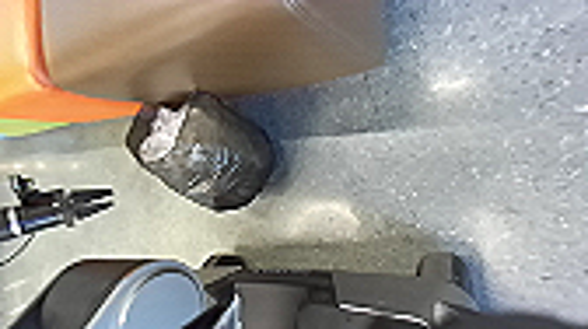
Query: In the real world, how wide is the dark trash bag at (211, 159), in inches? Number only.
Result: 7.9
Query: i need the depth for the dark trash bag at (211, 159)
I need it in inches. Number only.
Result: 25.8
